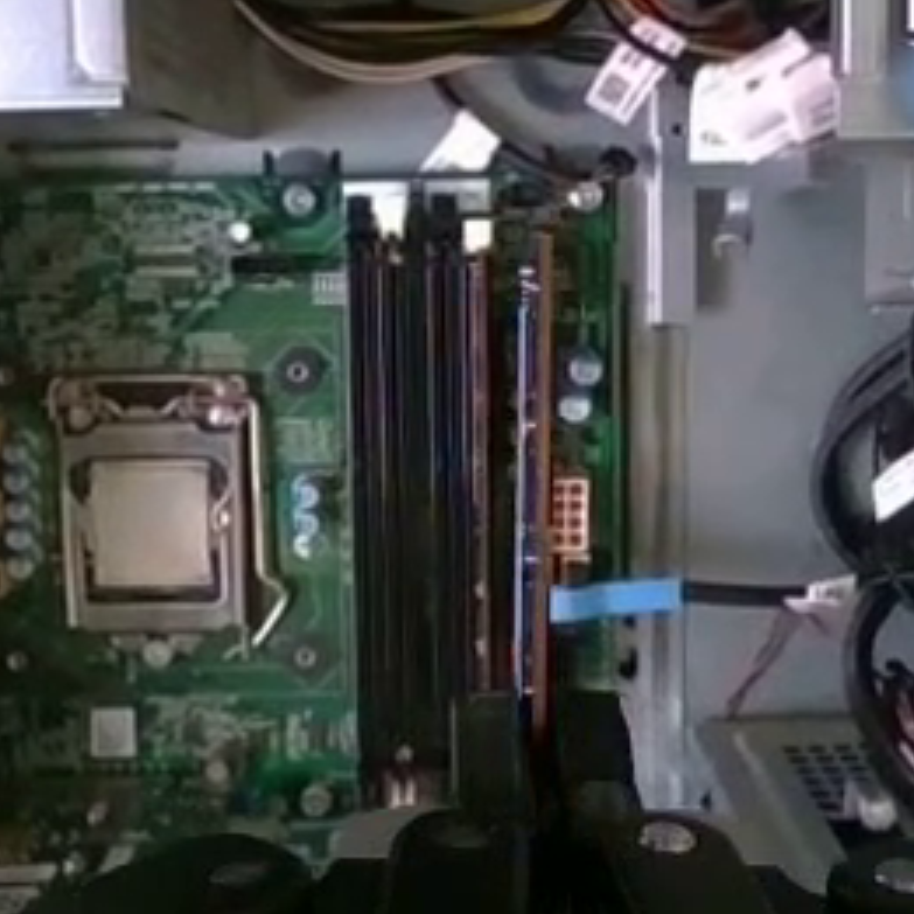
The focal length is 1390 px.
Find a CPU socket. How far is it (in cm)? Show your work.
Position in the image: (162, 530)
Endpoints: (156, 378), (179, 632)
Size in pixels = sqrt((179 - 156)^2 + (632 - 378)^2) = 255 px
Real size ≈ 6.6 cm
Distance from the camera = focal length * real size / size in pixels = 1390 * 6.6 / 255 = 36.0 cm
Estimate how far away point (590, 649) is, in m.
0.363
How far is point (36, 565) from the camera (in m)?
0.358
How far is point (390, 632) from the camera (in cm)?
35.5
